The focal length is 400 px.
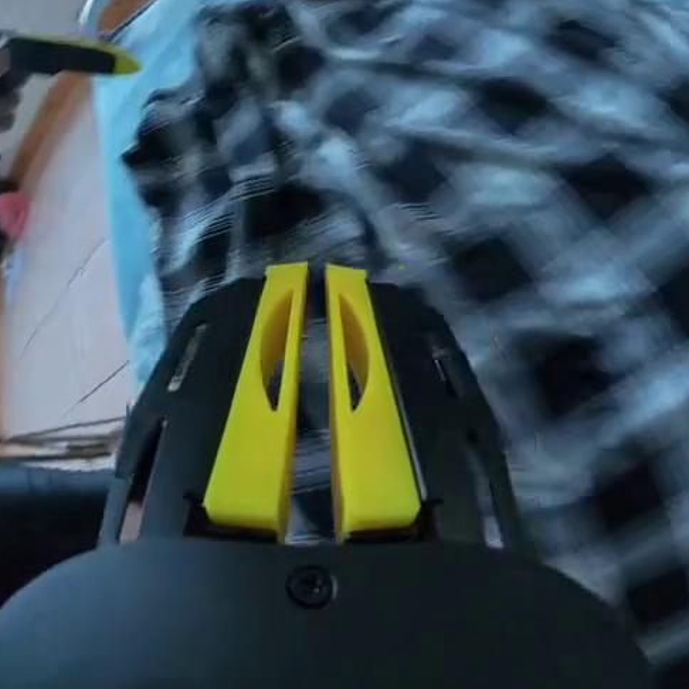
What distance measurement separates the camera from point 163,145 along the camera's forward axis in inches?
9.34

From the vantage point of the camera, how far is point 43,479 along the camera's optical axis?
25.7 centimetres

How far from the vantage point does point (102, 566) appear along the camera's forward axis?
0.047 m

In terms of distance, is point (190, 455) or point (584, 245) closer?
point (190, 455)

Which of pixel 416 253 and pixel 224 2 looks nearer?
pixel 416 253

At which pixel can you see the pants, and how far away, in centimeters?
[549,213], 13.8 centimeters

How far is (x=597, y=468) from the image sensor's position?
0.127m

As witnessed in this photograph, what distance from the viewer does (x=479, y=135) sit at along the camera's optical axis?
149 millimetres

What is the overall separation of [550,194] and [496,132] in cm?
3.6

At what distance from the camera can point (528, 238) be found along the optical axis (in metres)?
0.142

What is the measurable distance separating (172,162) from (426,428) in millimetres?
251

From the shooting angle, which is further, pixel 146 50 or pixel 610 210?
pixel 146 50

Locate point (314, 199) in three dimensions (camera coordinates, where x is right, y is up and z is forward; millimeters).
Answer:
(-14, 72, 188)

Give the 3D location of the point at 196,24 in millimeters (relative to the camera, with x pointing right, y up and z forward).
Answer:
(-100, 219, 205)

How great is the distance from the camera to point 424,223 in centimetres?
15.6

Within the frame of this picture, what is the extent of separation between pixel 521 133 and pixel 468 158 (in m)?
0.025

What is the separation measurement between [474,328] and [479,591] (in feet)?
0.356

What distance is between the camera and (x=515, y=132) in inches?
5.58
